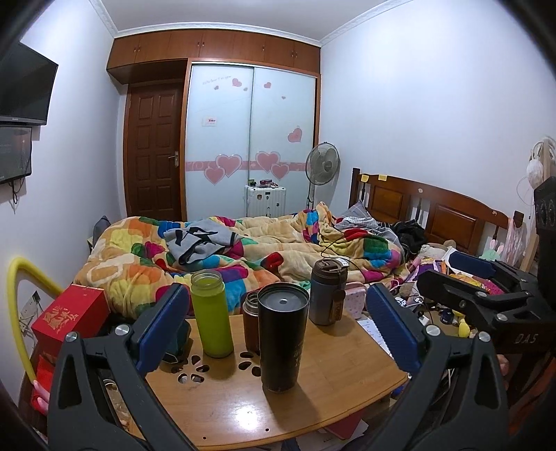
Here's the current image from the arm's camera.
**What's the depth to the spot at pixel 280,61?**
198 centimeters

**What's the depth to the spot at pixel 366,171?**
175 centimeters

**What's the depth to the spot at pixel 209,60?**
171 centimeters

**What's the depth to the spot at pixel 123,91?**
190 centimeters

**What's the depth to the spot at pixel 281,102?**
219 centimeters

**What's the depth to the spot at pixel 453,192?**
95 centimeters

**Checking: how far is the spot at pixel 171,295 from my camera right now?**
9 centimeters

